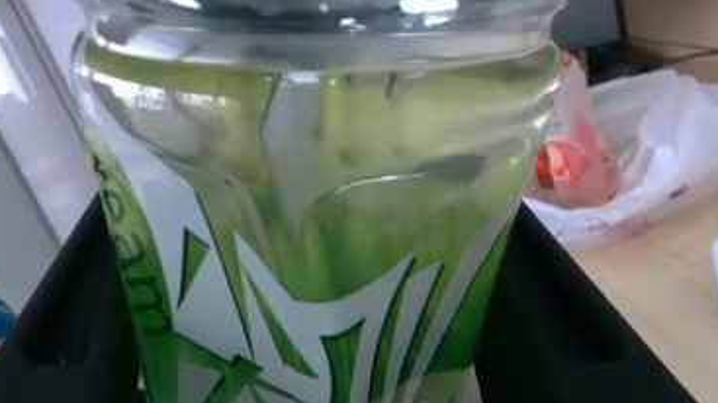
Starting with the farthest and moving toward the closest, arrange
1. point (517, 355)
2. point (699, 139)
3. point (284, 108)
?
point (699, 139) → point (517, 355) → point (284, 108)

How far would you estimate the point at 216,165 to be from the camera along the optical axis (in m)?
0.07

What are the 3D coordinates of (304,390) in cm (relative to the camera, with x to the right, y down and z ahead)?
(-0.8, 2.5, 8.4)

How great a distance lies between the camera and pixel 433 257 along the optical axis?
0.08 meters

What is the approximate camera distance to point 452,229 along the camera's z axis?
8.3cm

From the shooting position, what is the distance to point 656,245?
635mm

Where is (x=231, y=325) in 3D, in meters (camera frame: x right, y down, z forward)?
(-0.016, 0.016, 0.080)

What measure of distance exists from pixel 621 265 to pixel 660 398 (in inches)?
23.07

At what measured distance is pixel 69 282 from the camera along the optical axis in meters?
0.09

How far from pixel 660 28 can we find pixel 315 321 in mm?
1186

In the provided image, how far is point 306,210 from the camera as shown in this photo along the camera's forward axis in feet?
0.24

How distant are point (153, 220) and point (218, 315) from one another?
0.049ft

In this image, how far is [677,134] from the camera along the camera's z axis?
67.3cm

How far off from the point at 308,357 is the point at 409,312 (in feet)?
0.05

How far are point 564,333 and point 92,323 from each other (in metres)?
0.06

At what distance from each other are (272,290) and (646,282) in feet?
1.87

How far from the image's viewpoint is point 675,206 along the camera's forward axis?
658 millimetres

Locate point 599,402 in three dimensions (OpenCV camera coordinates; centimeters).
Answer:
(2.7, 2.3, 7.9)

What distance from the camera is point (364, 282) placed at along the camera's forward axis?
0.259ft

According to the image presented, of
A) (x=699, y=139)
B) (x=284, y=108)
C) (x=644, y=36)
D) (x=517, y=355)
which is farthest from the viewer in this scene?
(x=644, y=36)

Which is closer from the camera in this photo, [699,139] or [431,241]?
[431,241]

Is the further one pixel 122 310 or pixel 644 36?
pixel 644 36

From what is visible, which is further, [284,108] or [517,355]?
[517,355]
